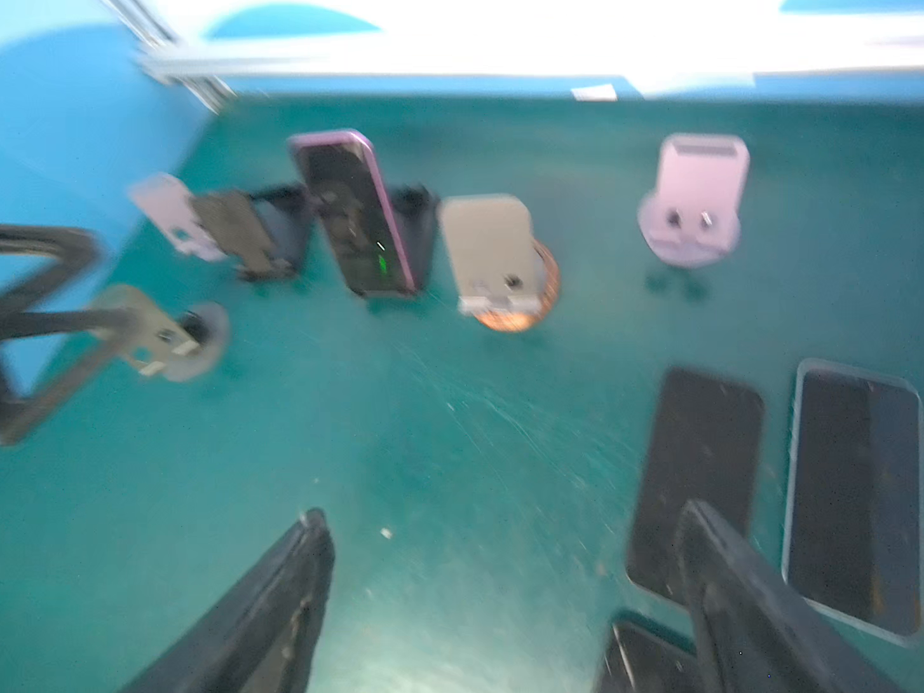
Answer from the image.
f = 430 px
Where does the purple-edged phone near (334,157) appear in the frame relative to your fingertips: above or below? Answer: Above.
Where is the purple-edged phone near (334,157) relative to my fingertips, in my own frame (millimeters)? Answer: 127 millimetres left, 17 millimetres up, 292 millimetres forward.
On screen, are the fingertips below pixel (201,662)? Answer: No.
